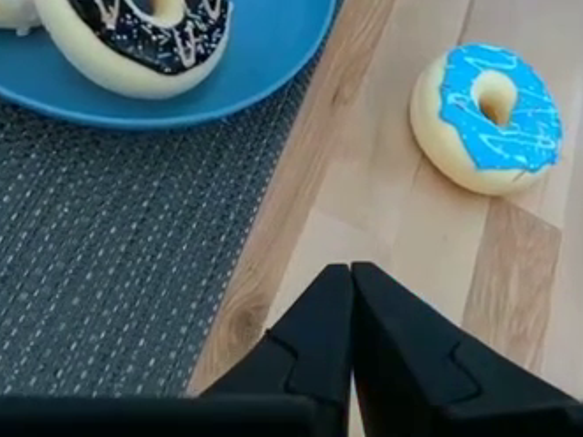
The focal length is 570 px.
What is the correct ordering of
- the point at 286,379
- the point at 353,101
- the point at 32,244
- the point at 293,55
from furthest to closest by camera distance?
the point at 353,101, the point at 293,55, the point at 32,244, the point at 286,379

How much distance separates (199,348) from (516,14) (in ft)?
0.938

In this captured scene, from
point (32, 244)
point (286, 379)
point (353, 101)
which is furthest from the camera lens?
point (353, 101)

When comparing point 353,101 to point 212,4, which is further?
point 353,101

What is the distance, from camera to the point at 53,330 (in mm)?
214

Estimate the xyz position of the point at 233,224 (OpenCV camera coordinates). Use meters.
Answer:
(-0.025, 0.002, 0.250)

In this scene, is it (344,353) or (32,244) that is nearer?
(344,353)

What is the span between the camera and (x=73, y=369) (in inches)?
8.34

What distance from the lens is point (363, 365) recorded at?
8.8 centimetres

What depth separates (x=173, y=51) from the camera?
0.732ft

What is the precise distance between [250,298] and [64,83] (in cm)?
11.7

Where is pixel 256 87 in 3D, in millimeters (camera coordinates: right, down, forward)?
(-15, -57, 245)

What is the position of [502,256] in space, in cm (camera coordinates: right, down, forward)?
(10.7, 1.9, 28.9)

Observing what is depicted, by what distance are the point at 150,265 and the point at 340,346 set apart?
17.2cm

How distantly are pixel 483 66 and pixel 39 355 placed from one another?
9.56 inches

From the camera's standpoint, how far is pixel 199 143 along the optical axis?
0.257 m

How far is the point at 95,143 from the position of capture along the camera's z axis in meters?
0.244

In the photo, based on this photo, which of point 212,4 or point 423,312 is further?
point 212,4

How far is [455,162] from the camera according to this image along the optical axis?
10.87 inches

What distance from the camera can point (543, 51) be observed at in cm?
35.2

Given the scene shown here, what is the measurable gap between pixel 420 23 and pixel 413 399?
0.981 ft

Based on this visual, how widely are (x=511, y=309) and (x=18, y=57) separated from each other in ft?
0.823

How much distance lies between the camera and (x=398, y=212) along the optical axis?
0.278 meters
